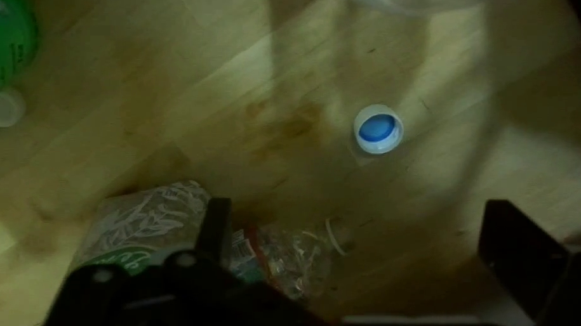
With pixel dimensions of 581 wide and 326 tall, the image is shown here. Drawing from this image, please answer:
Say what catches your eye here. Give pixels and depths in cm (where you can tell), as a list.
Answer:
- snack bag [148, 220]: 27.3 cm
- crumpled clear plastic bottle [294, 257]

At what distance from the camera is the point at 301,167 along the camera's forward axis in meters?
0.33

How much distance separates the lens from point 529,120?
1.067 ft

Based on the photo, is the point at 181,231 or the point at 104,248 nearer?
the point at 104,248

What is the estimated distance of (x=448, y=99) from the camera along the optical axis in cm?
31.2

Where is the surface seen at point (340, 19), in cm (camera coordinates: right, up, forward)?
(2.9, 8.5, 27.8)

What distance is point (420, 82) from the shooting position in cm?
30.4

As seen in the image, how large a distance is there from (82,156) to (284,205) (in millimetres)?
147

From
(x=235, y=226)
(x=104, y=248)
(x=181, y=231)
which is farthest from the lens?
(x=235, y=226)

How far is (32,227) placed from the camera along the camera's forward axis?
33.9cm

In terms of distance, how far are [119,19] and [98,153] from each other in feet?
0.31

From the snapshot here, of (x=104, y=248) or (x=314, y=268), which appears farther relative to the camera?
(x=314, y=268)

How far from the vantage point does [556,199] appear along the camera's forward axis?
36.4 centimetres

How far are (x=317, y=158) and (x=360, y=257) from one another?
4.05 inches

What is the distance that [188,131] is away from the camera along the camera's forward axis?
0.31m

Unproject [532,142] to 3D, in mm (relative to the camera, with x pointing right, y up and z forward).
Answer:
(169, 14, 335)

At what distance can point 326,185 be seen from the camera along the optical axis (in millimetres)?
341
